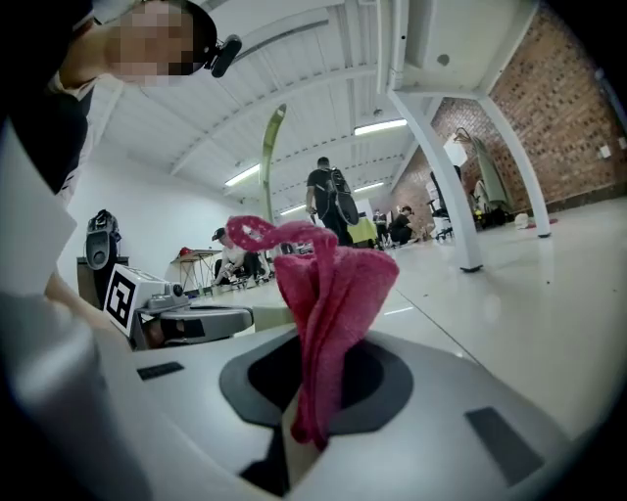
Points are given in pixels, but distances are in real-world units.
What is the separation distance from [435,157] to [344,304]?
1.732ft

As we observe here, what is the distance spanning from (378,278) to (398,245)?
369.7cm

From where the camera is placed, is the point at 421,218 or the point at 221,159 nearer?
the point at 221,159

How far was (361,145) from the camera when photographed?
11.491 ft

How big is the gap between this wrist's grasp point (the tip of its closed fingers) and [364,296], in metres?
0.05

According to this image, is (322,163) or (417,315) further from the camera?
(322,163)

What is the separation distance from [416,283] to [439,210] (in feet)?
7.45

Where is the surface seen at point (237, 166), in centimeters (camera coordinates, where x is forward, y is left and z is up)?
(283.5, 180.2, 192.0)

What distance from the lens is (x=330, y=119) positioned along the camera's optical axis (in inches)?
99.44

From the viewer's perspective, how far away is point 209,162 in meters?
2.74

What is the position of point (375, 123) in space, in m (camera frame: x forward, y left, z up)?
(2.323, -1.184, 2.597)

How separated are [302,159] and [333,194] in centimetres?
249.4

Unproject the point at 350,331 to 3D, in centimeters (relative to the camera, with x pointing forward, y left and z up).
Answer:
(7.4, -1.8, -4.4)

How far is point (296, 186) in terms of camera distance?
5.11 m

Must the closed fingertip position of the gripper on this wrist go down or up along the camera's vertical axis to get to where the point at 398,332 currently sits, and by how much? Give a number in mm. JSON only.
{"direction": "down", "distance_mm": 73}

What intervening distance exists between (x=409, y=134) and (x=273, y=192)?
15.613ft

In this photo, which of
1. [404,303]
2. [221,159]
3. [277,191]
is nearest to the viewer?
[404,303]

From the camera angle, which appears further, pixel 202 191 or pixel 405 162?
pixel 405 162

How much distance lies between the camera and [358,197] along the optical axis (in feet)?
19.25

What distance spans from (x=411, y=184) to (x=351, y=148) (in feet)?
7.53

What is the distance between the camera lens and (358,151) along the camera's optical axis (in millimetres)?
3735

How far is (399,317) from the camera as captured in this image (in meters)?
0.24

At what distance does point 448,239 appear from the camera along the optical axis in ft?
5.50

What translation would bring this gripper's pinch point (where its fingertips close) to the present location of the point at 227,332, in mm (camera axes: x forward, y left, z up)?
(23, 87, -32)

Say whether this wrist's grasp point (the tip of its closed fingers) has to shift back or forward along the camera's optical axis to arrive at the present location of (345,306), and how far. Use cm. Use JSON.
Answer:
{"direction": "back", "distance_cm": 3.3}

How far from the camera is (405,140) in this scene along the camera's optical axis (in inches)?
131.18

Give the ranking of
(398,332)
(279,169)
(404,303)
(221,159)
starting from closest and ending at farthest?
(398,332) → (404,303) → (221,159) → (279,169)
